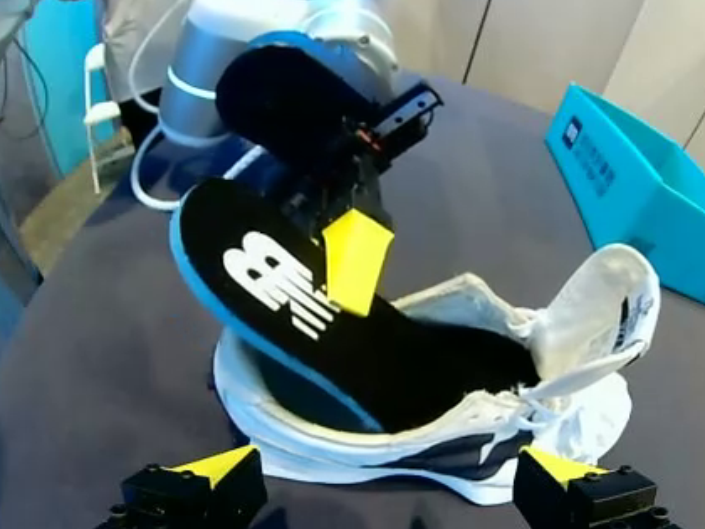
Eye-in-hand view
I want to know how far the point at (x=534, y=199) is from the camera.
about 0.446 m
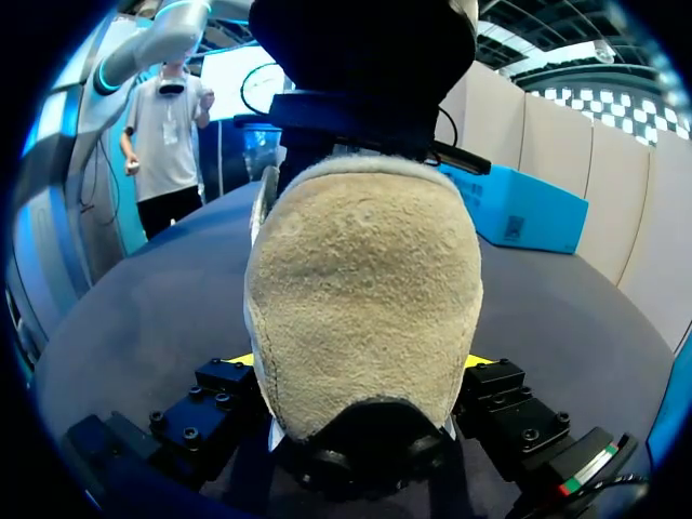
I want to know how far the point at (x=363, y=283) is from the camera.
about 0.055 m
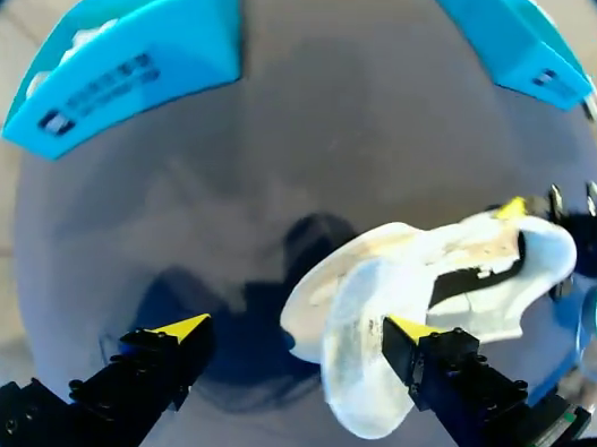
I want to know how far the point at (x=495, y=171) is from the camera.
about 0.233 m
